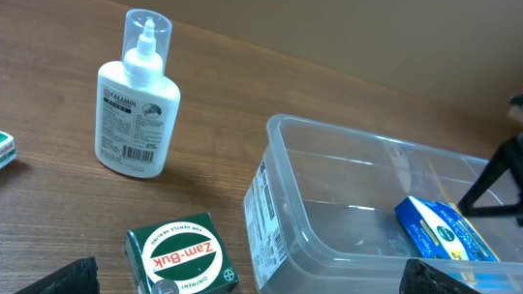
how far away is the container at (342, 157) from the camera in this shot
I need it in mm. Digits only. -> 301
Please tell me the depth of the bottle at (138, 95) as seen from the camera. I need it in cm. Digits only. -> 22.5
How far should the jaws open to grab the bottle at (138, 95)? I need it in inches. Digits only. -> 2.4
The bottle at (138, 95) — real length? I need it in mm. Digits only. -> 135
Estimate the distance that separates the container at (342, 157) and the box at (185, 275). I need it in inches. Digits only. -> 7.0
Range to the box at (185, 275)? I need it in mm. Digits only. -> 210
